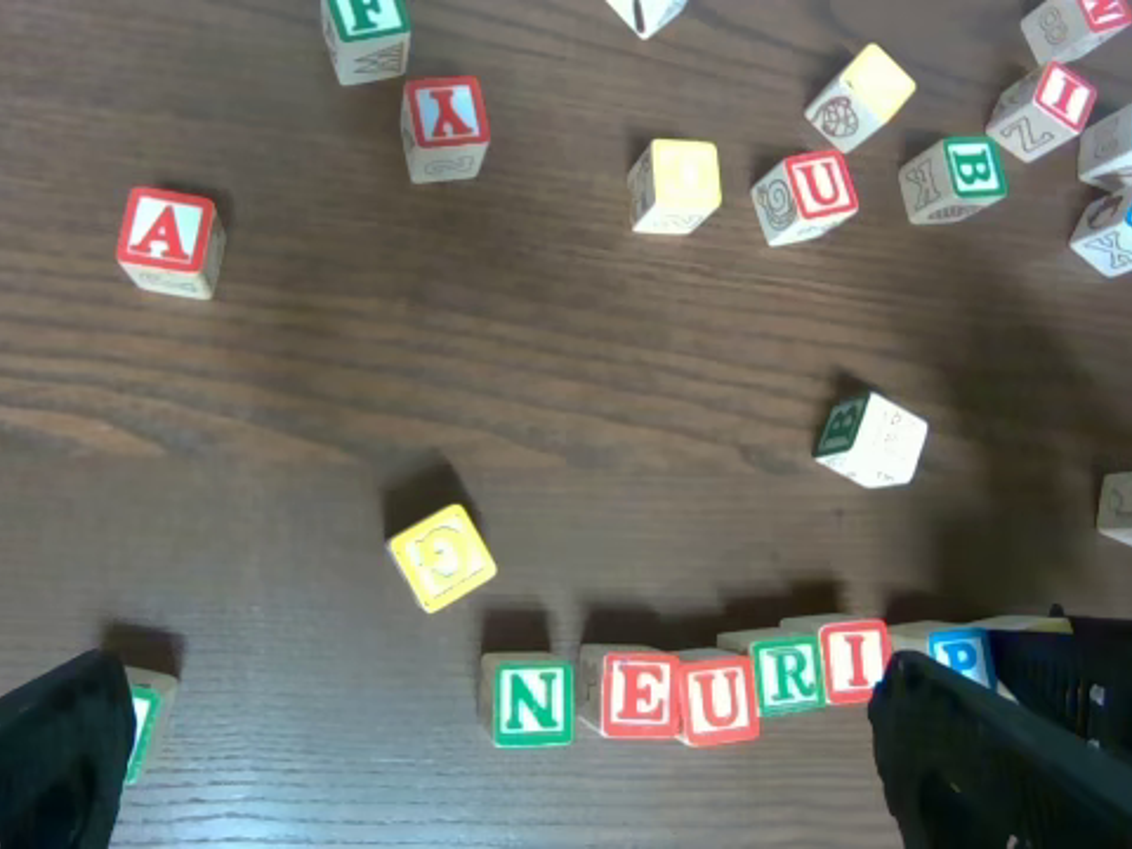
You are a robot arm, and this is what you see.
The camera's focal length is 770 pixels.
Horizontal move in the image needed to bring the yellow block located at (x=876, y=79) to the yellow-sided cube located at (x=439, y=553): left.
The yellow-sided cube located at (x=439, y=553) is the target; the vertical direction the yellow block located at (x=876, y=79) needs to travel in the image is down.
